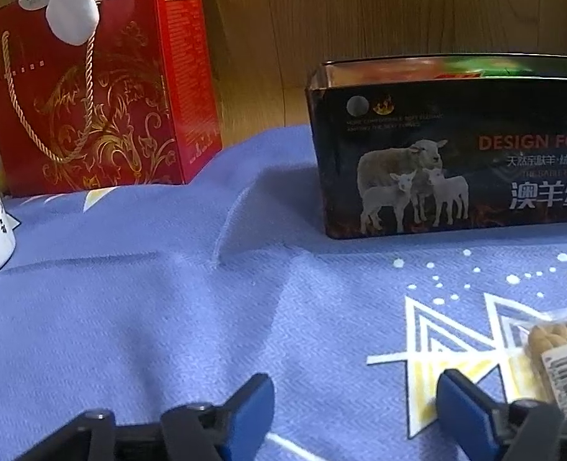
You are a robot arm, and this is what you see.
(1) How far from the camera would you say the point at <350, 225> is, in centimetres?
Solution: 24.7
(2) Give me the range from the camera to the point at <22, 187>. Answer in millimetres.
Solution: 410
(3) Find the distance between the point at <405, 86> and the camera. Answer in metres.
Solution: 0.210
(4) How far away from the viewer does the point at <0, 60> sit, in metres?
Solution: 0.349
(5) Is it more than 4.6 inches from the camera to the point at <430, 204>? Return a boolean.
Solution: True
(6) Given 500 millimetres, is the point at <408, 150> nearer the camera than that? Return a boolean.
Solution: True
